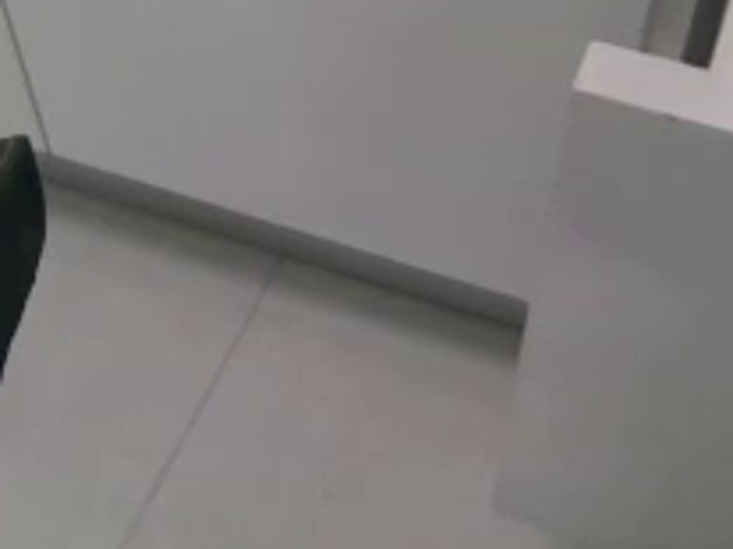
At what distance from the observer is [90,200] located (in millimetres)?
921

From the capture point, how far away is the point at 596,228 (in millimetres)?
280

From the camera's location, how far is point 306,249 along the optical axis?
87.4 centimetres

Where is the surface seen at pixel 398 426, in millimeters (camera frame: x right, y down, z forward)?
(22, 107, 819)

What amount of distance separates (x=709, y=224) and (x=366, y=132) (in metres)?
0.462

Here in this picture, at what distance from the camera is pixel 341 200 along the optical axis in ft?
2.550

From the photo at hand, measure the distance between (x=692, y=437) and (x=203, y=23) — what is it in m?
0.443

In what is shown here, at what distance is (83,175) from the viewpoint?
907 millimetres

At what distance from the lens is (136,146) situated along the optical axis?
815 mm

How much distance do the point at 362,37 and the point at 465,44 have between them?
6.1 cm

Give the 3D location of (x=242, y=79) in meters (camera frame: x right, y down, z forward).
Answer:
(-0.077, -0.121, 0.715)

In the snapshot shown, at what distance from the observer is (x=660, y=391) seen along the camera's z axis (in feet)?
1.082

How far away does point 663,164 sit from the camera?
0.835 feet

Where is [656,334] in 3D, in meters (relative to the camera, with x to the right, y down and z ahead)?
(0.077, 0.016, 0.308)

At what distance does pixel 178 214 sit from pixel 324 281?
13.0 centimetres

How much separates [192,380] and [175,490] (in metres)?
0.082

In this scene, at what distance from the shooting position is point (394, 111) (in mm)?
688
